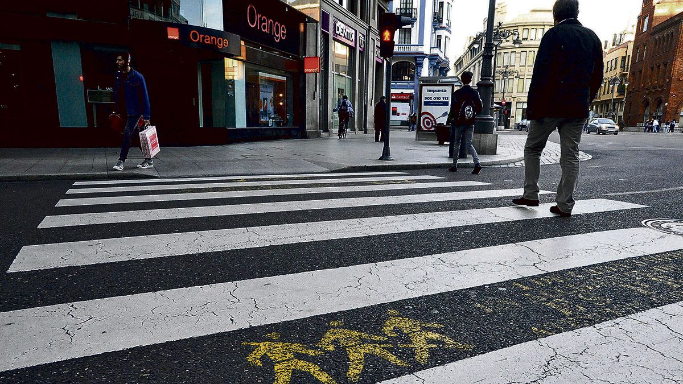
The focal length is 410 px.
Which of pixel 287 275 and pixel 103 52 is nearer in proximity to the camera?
pixel 287 275

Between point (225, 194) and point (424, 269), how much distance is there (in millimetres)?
3551

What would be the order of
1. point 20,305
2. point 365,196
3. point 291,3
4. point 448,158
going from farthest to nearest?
point 291,3, point 448,158, point 365,196, point 20,305

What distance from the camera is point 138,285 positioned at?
8.55 ft

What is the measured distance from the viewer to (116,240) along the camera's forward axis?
11.6 feet

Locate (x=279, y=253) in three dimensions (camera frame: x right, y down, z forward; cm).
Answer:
(-48, 48, 323)

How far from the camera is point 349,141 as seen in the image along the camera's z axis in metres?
17.4

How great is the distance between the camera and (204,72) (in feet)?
47.7

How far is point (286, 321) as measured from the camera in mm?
2146

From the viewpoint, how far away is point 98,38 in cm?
1191

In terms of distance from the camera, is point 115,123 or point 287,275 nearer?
point 287,275

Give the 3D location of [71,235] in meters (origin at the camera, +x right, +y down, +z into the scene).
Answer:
(-2.39, 0.39, 3.64)

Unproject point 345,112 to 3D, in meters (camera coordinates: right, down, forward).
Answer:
(0.20, -3.66, 19.05)

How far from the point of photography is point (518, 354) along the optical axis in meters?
1.87

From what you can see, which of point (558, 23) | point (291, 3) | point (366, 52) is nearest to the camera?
point (558, 23)

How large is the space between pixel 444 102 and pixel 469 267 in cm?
1611

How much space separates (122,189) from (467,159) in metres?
8.01

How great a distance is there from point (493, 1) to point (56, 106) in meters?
13.3

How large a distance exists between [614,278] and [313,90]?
1804 centimetres

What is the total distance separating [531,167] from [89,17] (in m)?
12.7

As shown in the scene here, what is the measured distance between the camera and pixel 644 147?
1845cm

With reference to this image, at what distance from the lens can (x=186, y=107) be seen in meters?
13.8

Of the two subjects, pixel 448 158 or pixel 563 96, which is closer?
pixel 563 96
